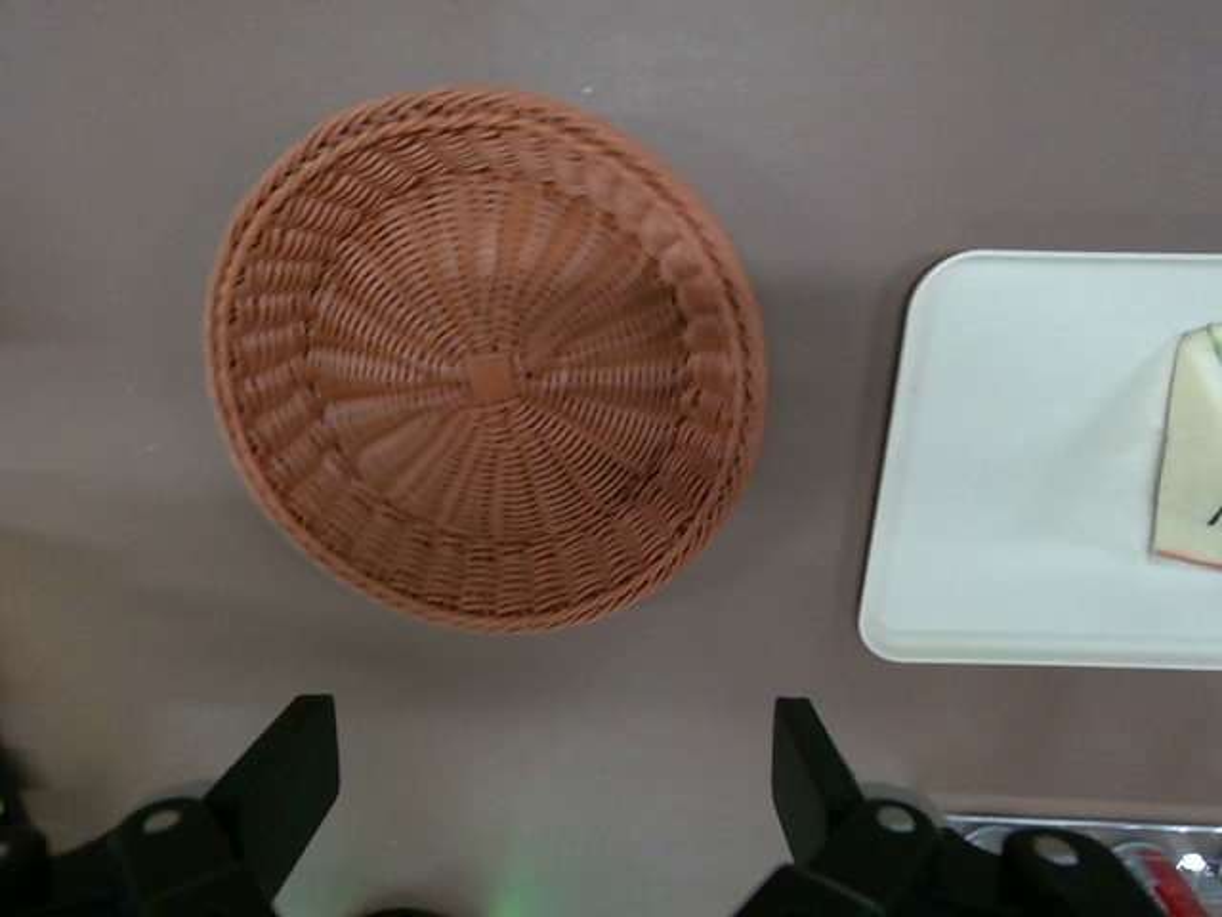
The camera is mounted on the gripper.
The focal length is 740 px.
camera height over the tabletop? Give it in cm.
42 centimeters.

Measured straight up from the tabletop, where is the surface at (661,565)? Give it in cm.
6 centimeters.

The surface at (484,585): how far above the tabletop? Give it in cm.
4 centimeters.

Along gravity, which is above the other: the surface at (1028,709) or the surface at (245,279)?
The surface at (245,279).

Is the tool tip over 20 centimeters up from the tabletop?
Yes.

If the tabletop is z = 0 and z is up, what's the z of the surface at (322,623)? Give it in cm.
0 centimeters.

